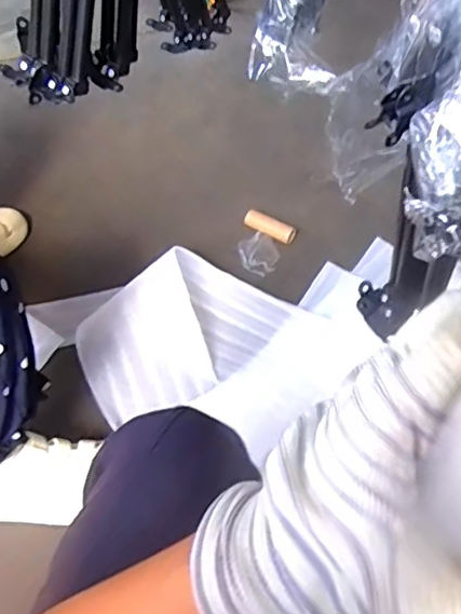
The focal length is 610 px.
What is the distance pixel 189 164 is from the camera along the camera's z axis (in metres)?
1.365

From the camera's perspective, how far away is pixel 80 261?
4.080ft

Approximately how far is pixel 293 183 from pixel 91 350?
59.4cm

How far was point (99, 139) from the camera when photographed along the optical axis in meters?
1.356

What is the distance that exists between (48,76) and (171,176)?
964 mm

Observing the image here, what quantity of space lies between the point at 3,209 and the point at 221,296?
0.470 m

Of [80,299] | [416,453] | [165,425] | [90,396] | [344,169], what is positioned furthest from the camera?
[80,299]

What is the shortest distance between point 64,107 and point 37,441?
774 mm

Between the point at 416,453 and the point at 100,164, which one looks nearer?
the point at 416,453

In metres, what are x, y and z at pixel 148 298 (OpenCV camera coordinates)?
(-0.131, -0.017, 1.002)

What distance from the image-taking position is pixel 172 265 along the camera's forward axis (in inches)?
39.75

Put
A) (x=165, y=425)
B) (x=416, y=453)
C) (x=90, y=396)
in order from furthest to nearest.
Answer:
(x=90, y=396) > (x=165, y=425) > (x=416, y=453)

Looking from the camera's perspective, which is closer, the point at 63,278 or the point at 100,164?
the point at 63,278

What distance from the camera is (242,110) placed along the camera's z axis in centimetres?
139.7

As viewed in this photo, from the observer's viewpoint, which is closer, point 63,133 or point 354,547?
point 354,547

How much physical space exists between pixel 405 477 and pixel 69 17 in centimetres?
34.8

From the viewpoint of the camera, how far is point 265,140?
53.61 inches

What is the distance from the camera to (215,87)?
1.400m

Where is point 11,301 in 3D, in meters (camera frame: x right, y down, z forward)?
(-0.207, -0.008, 0.601)

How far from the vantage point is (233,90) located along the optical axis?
4.584ft

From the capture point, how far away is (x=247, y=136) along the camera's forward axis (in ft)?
4.519

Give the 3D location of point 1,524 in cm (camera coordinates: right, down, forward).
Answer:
(-30.9, 29.1, 90.2)
